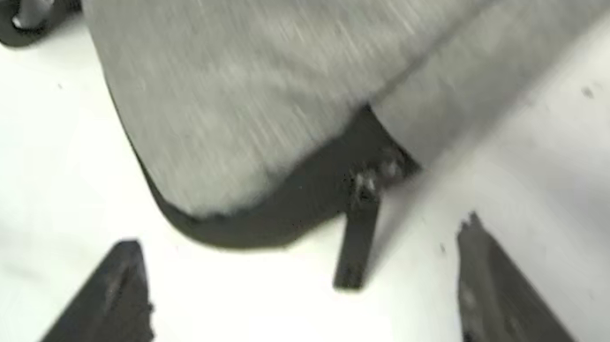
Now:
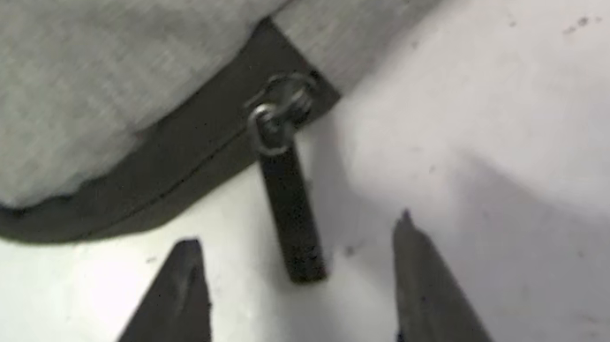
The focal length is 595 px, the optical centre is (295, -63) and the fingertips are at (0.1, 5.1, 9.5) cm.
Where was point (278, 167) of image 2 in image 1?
[360, 217]
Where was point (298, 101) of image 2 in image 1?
[390, 170]
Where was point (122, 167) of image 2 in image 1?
[258, 197]
